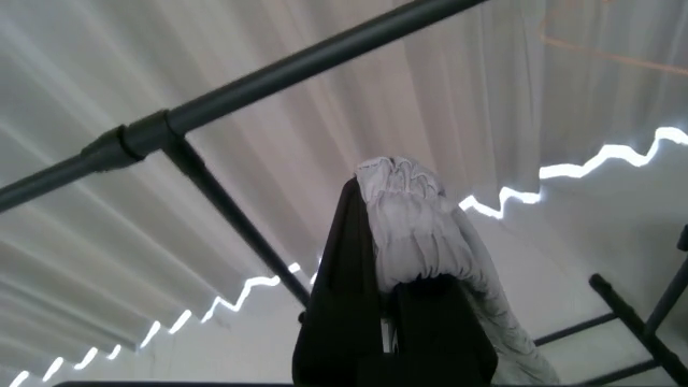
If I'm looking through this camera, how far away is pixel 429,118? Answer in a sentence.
Pixel 429,118 has a depth from the camera of 117.8 cm.
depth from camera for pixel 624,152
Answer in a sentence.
Looking through the camera, pixel 624,152 is about 141.8 cm away.
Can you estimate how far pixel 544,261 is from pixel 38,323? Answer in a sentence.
The straight-line distance between pixel 38,323 and pixel 544,261 is 201.4 cm.
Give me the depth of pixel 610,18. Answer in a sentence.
From the viewpoint of this photo, pixel 610,18 is 102.5 cm away.
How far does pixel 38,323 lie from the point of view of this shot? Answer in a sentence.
The camera sees pixel 38,323 at a depth of 141.2 cm.
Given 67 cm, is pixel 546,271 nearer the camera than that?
No.
